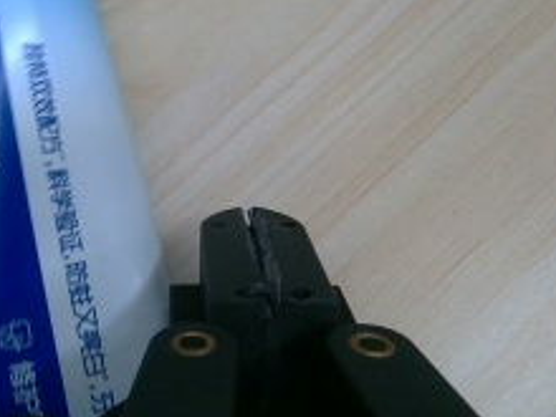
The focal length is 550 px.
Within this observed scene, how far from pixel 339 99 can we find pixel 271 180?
0.096 feet

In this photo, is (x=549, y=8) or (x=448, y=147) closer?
(x=448, y=147)

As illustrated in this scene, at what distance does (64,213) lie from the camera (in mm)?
101

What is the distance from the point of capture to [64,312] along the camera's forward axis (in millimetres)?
93

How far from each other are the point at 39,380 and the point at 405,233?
0.086m

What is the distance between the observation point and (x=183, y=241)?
0.389ft

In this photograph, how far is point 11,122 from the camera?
0.103m

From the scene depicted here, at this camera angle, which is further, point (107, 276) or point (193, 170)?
point (193, 170)

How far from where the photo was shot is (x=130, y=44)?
134 millimetres

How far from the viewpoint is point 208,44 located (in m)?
0.139

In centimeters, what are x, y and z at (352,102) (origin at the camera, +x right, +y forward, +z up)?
(1.8, 14.1, 2.6)

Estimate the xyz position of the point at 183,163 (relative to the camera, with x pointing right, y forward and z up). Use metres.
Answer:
(-0.022, 0.126, 0.011)

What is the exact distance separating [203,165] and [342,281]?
41mm

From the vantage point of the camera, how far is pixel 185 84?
0.438ft

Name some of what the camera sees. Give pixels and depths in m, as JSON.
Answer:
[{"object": "tube", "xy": [18, 190], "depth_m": 0.100}]

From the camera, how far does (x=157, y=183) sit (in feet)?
0.402

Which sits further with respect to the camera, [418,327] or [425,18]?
[425,18]
